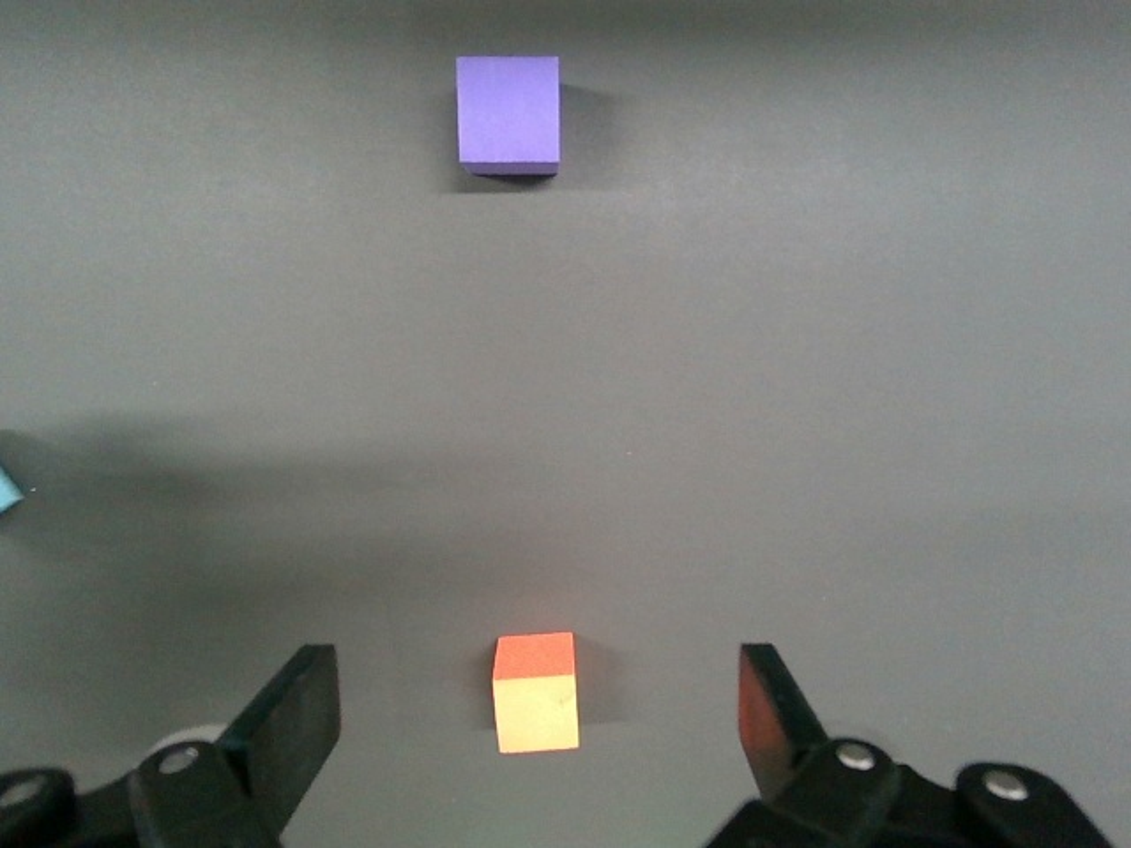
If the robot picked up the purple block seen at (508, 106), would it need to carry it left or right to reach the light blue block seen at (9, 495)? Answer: Left.
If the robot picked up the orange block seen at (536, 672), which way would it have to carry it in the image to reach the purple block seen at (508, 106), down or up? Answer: Up.
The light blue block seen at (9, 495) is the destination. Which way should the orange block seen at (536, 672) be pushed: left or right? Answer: Left.
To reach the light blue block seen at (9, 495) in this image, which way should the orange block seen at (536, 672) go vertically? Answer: Up.
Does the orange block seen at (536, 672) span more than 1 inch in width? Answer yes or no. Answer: Yes.
